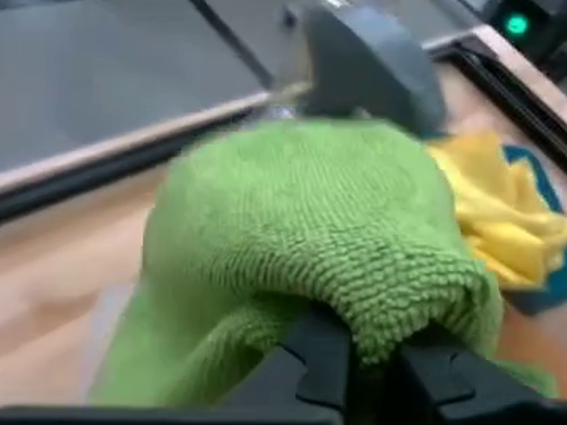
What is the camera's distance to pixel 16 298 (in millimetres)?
375

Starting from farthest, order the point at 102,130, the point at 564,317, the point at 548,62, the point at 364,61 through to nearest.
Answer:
the point at 548,62 → the point at 102,130 → the point at 564,317 → the point at 364,61

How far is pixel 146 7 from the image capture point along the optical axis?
78.96 inches

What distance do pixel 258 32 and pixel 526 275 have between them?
6.321 feet

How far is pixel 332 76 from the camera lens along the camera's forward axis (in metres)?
0.23

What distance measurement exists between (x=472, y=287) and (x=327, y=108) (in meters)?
0.17

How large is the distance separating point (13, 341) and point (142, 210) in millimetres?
144

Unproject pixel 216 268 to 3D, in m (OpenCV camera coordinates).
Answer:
(-0.014, 0.012, 0.110)

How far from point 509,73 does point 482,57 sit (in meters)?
0.05

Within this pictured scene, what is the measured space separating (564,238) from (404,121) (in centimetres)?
33.0

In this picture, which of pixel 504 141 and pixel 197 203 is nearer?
pixel 197 203

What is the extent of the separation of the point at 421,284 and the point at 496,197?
1.559 ft

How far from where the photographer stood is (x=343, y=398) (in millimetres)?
62

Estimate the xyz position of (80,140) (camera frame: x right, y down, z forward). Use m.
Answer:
(-0.596, -0.212, 1.547)

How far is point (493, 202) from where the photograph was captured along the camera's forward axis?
18.65 inches

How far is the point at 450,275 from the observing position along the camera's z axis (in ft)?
0.28

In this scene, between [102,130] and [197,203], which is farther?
[102,130]

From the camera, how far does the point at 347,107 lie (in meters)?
0.23

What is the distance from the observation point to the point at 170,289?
0.416 ft

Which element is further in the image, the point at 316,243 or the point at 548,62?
the point at 548,62

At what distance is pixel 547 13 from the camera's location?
2.09 meters

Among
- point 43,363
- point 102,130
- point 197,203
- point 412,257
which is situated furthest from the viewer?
point 102,130

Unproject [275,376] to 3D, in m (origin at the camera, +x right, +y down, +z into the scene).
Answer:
(-0.001, 0.021, 0.065)
